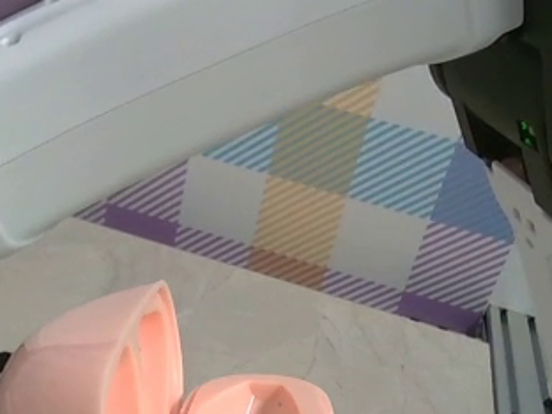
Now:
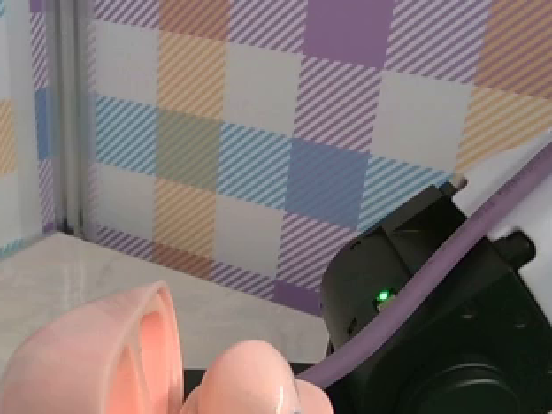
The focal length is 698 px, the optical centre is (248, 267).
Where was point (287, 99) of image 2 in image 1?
hidden
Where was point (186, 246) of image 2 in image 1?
hidden
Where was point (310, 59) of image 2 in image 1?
out of view
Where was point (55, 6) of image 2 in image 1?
out of view
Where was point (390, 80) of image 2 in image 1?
out of view
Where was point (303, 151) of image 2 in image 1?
hidden
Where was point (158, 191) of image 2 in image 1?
out of view
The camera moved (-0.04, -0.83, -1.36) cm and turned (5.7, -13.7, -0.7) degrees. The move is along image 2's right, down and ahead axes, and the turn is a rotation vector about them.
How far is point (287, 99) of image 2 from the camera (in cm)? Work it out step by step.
In image 1: hidden, so can't triangulate
Estimated depth ≈ 75.0 cm
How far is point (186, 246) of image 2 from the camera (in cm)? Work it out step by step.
In image 1: hidden, so can't triangulate
Estimated depth ≈ 88.5 cm
